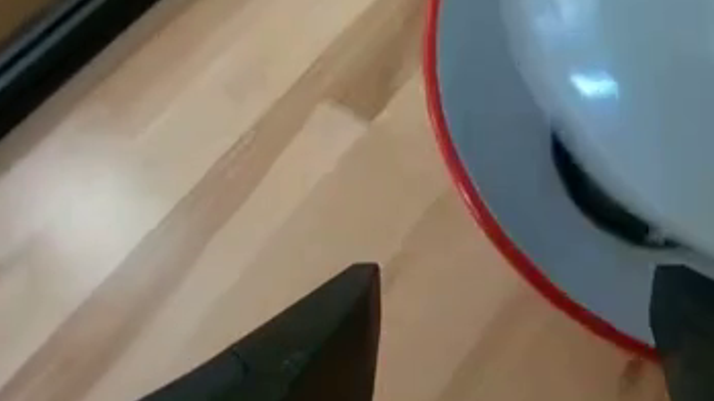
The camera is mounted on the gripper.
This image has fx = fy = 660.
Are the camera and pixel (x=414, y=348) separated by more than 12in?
no
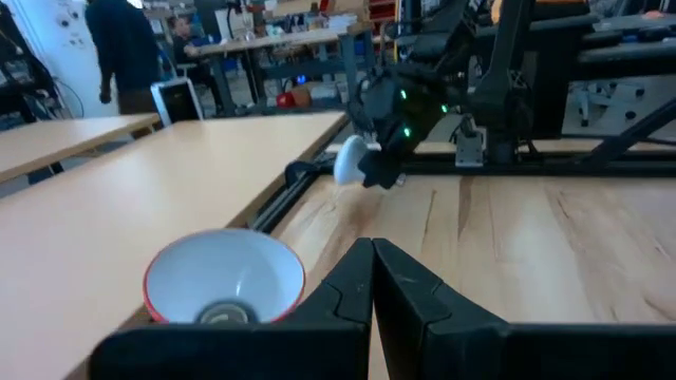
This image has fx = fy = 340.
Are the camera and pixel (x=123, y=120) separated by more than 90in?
no
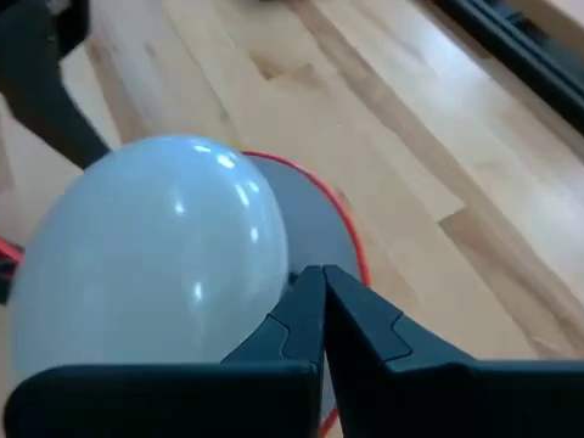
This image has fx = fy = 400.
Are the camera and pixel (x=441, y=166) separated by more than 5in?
yes
